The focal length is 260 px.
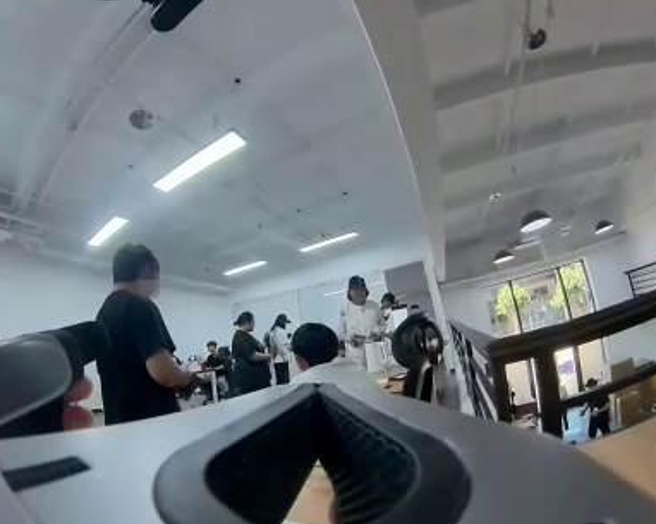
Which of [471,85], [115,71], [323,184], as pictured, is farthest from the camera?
[323,184]

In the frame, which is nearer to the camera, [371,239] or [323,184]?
[323,184]

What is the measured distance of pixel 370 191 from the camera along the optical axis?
4716 mm

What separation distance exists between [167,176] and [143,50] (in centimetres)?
121.8

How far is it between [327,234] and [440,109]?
3.766m

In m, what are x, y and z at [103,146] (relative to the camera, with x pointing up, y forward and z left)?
(1.454, 2.473, 2.831)

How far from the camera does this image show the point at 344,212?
5321 mm

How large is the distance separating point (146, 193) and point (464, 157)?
531.8 cm

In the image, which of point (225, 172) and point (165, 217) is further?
point (165, 217)

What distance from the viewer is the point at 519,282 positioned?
5.785 m

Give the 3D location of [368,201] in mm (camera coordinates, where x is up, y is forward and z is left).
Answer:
(1203, 5083, -813)

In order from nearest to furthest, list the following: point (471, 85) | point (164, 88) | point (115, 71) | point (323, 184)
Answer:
point (115, 71) → point (164, 88) → point (471, 85) → point (323, 184)

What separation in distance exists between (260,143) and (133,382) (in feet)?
10.253

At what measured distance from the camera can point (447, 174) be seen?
13.586ft

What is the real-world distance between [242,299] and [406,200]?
14.514 ft

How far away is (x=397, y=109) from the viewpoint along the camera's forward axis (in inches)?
46.64

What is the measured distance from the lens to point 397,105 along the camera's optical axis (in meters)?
1.162

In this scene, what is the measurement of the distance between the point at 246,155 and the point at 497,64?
343.3 cm

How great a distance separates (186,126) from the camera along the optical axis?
2602mm

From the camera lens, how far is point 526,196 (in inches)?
199.54

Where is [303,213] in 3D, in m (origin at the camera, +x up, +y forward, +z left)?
(0.970, 5.135, 0.499)

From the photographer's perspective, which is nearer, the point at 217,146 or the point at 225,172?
the point at 217,146

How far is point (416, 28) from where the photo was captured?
768mm
